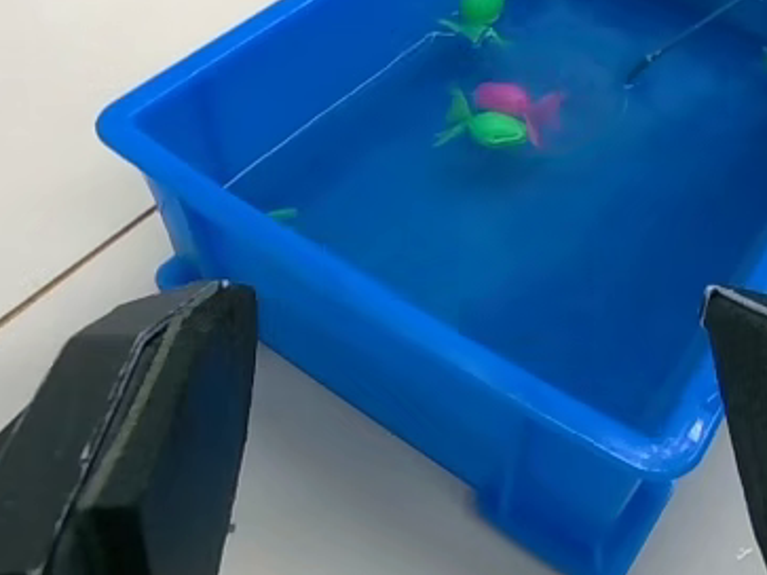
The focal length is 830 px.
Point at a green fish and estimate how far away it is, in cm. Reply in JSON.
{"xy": [489, 127], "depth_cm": 30.9}
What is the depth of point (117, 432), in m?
0.062
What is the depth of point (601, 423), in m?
0.170
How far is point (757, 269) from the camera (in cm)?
20.2
